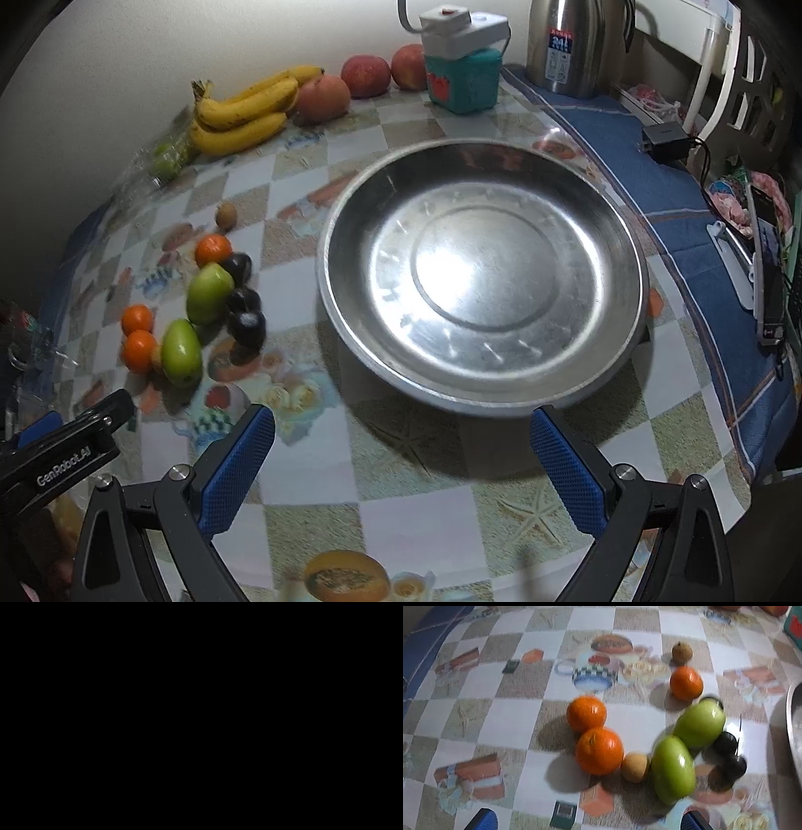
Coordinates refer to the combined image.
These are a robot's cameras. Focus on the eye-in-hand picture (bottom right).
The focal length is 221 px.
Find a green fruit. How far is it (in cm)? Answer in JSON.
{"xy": [672, 769], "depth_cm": 15.8}
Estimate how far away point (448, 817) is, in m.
0.196
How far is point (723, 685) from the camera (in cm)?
21.9
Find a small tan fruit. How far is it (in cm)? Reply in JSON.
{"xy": [635, 767], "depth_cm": 17.5}
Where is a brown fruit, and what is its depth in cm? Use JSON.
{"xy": [682, 653], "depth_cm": 22.1}
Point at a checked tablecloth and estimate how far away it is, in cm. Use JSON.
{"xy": [519, 716], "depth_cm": 23.5}
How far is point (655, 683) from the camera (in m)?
0.230
